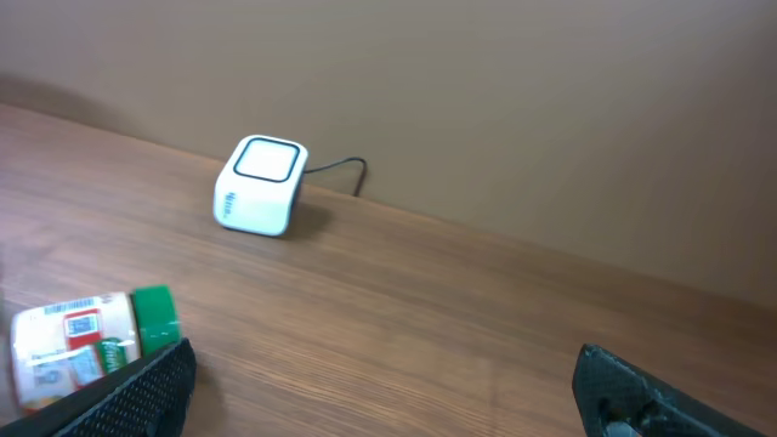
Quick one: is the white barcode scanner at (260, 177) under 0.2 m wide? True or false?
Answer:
True
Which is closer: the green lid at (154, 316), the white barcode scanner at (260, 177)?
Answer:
The green lid
